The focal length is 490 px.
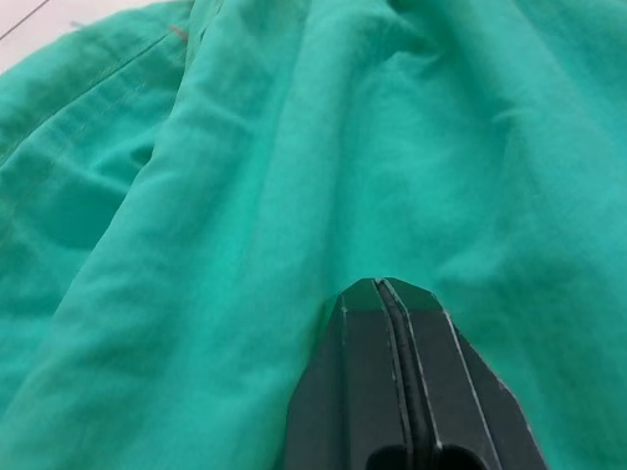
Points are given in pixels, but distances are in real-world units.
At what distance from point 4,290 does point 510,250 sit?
101mm

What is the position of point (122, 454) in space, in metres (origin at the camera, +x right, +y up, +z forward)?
(-0.029, -0.033, 0.073)

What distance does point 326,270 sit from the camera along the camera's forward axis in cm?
9.2

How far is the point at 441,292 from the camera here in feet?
0.29

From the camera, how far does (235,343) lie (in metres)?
0.08

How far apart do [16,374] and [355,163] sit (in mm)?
80

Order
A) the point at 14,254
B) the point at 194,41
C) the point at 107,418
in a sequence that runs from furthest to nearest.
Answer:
the point at 194,41 > the point at 14,254 > the point at 107,418

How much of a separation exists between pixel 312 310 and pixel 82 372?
3.8 cm

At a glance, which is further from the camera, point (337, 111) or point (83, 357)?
point (337, 111)

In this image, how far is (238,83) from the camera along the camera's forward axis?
124 mm

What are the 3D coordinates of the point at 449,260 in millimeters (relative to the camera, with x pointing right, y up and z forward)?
(26, -5, 93)

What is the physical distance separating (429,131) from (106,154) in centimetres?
8.1

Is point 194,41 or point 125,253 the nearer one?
point 125,253

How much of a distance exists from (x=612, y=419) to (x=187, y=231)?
80mm

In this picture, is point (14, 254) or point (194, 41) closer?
point (14, 254)

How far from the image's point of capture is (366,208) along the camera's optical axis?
0.11m

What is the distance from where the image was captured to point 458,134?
0.369 ft

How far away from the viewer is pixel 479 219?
0.314 ft

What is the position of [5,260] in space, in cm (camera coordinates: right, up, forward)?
(-6.6, -0.5, 10.5)

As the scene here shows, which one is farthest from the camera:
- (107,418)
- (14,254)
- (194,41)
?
(194,41)

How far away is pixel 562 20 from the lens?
128mm

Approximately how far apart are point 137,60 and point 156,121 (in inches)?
0.99

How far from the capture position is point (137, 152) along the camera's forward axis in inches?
4.89
